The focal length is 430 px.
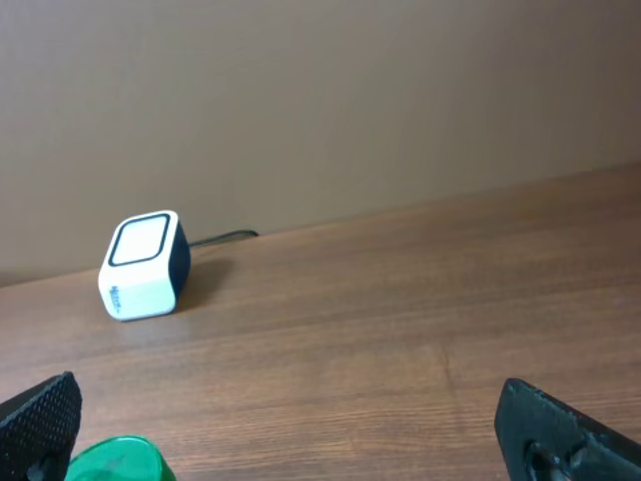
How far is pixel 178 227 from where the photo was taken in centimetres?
53.3

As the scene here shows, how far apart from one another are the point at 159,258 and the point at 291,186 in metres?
0.217

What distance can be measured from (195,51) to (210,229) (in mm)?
249

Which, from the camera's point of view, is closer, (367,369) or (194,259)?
(367,369)

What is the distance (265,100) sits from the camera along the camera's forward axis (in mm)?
560

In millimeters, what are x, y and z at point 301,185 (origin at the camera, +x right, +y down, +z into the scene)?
(-29, -79, 617)

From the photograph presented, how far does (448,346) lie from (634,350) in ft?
0.419

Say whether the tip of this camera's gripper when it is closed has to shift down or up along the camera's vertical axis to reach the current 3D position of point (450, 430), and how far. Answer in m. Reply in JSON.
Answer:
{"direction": "down", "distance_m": 0.093}

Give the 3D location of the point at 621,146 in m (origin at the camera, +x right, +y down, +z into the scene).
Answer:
(0.396, -0.124, 0.597)

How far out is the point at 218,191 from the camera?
0.619m

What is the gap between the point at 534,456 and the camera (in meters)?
0.084

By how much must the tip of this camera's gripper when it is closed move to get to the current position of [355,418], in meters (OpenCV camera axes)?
(0.033, 0.096, 0.224)

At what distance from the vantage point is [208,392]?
14.59 inches

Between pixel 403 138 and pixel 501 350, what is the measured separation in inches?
12.87

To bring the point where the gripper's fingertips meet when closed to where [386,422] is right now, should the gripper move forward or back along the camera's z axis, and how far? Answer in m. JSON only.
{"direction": "forward", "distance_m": 0.216}

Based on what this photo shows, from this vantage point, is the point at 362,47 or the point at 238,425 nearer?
the point at 238,425

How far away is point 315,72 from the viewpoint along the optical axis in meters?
0.546

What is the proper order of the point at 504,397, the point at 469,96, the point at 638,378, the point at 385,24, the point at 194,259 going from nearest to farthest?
the point at 504,397 < the point at 638,378 < the point at 385,24 < the point at 469,96 < the point at 194,259

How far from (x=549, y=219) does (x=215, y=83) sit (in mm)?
438

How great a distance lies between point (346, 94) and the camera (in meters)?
0.559

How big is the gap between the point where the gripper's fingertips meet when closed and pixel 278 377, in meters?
0.291

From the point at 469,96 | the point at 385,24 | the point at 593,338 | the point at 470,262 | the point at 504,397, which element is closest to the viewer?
the point at 504,397

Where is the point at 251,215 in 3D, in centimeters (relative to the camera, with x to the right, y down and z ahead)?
(-10.3, -3.7, 63.9)

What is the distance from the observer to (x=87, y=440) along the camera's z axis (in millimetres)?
348

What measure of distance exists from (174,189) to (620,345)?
539 mm

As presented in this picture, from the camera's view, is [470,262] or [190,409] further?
[470,262]

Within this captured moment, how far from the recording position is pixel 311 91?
55.6 cm
